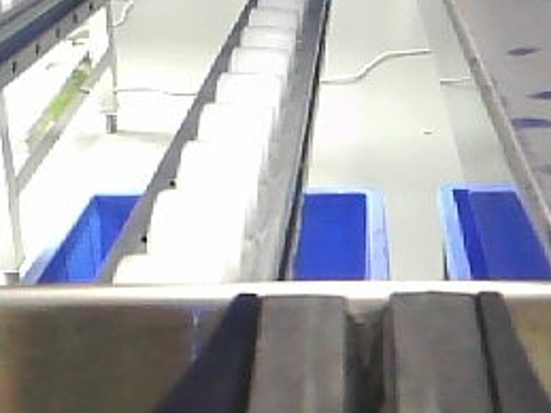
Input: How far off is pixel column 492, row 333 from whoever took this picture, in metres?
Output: roughly 0.109 m
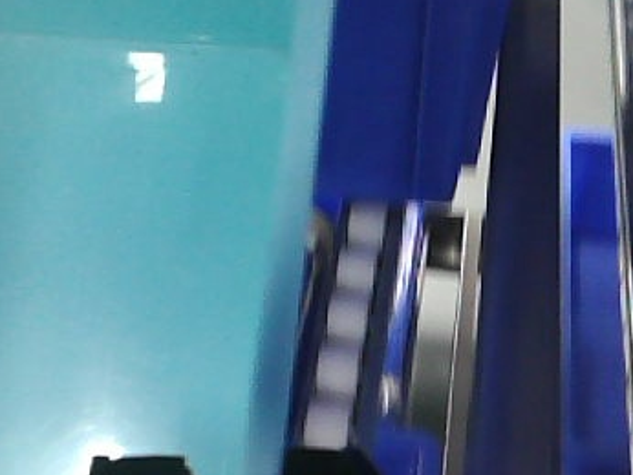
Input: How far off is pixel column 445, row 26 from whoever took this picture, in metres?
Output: roughly 0.458 m
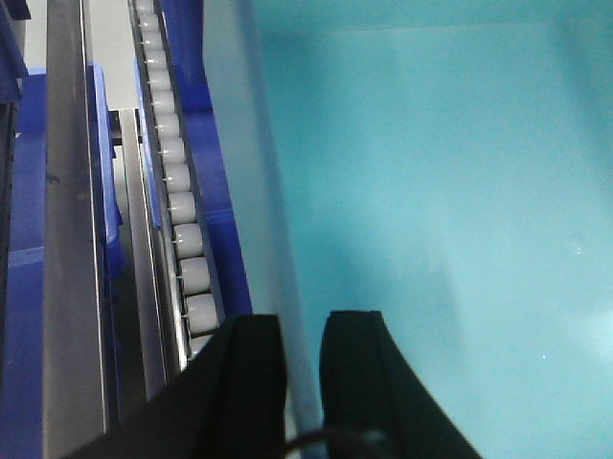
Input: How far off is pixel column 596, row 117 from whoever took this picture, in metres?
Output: roughly 0.255 m
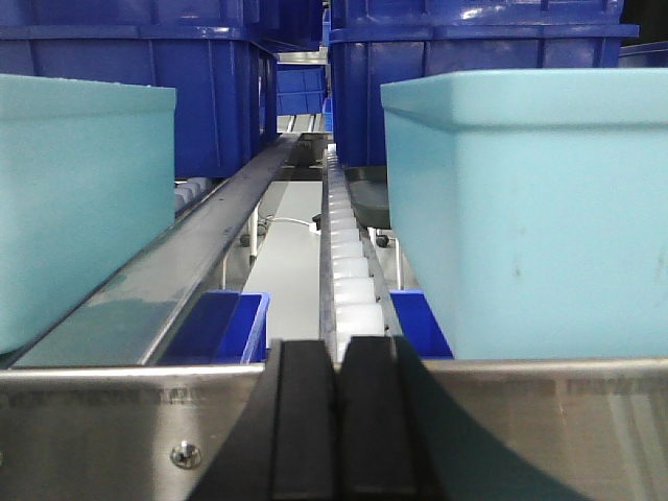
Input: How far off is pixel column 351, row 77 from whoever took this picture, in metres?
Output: roughly 0.608 m
